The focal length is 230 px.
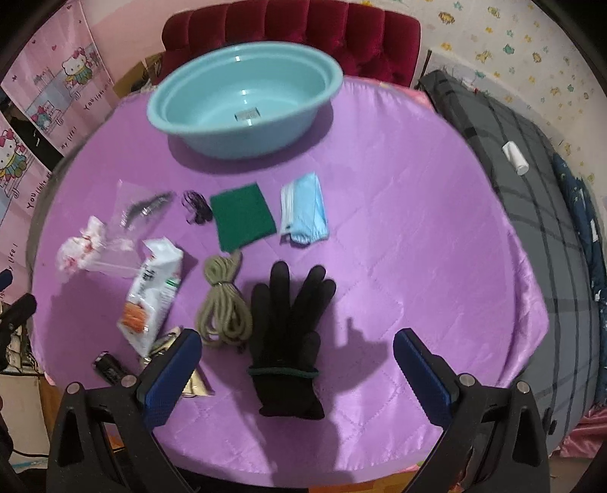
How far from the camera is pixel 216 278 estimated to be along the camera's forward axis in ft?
0.721

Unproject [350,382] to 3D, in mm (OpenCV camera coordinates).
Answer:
(52, 120, 209)

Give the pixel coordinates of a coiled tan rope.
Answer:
(224, 303)

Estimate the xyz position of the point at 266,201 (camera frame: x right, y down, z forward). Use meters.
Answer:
(-0.039, -0.075, 0.272)

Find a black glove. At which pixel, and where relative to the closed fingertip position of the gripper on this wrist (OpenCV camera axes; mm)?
(286, 325), offset (-12, 19, 72)

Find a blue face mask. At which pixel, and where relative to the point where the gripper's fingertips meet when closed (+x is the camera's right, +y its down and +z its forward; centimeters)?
[306, 209], offset (0.6, -9.1, 10.0)

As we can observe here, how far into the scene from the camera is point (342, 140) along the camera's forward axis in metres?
0.304

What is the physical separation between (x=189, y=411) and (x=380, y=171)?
378 millimetres

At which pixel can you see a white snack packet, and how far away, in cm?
[152,296], 21.3 cm

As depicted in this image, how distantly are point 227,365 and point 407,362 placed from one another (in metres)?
0.185

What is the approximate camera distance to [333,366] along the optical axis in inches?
8.45

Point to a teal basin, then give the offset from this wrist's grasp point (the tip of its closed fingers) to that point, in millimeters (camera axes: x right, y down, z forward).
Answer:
(243,98), offset (-101, -332, 203)

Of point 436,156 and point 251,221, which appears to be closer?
point 251,221

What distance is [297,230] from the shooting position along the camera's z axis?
212 millimetres

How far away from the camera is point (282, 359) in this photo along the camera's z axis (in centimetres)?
19.0

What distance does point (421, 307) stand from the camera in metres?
0.229

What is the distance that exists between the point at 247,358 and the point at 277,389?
55 millimetres

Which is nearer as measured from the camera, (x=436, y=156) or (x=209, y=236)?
(x=209, y=236)

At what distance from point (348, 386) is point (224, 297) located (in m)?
0.152

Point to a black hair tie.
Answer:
(195, 207)

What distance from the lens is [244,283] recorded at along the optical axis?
24.2 cm

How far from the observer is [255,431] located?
7.67 inches
